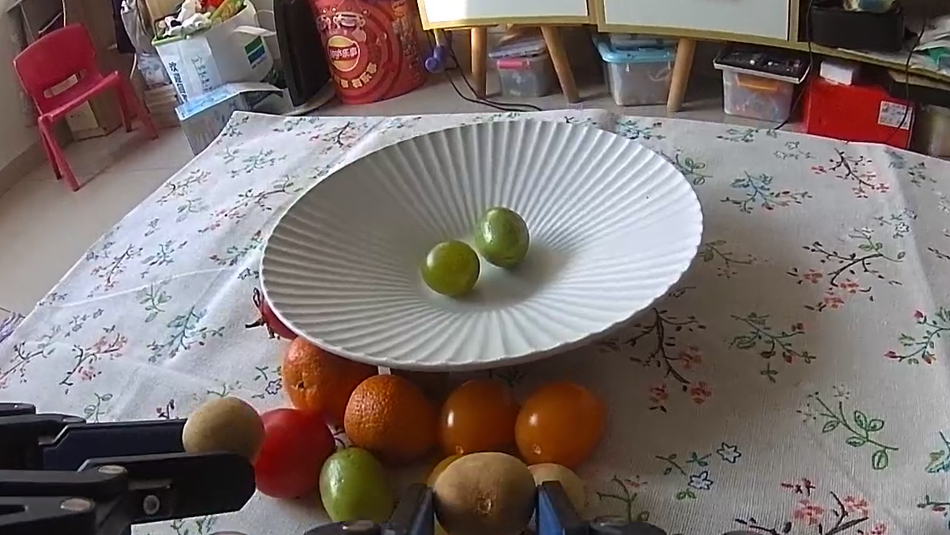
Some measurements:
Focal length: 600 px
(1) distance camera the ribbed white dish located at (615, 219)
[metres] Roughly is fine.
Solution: 0.29 m
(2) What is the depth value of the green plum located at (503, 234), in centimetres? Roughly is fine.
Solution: 29 cm
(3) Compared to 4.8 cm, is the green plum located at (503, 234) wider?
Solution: no
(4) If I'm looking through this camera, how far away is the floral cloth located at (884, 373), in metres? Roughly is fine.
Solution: 0.22 m
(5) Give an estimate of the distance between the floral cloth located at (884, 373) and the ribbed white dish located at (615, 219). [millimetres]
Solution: 151 mm
